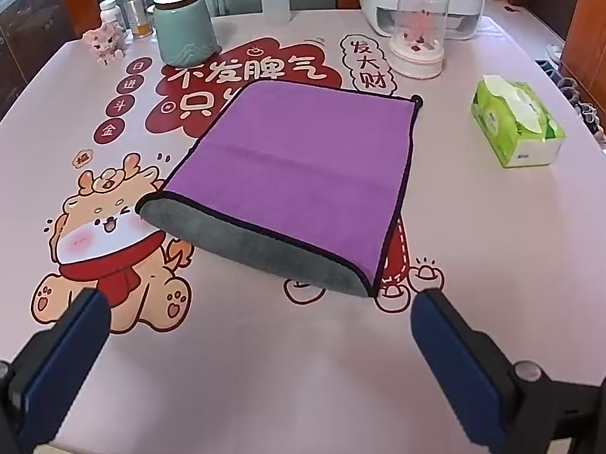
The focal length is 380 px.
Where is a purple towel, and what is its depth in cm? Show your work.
Location: (295, 182)
Edges: (192, 147), (402, 200)
Size in the image = √((402 − 192)² + (200 − 147)²) = 217 px
Actual size ≈ 29.5 cm
Depth = focal length × actual size ÷ size in the image = 380 × 29.5 ÷ 217 = 51.7 cm
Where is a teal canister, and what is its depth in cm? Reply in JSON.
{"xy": [185, 32], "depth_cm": 64.3}
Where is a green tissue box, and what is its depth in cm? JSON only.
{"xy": [518, 124], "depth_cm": 42.6}
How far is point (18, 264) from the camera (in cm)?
43.3
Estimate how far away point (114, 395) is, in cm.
32.0
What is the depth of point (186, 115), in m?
0.599
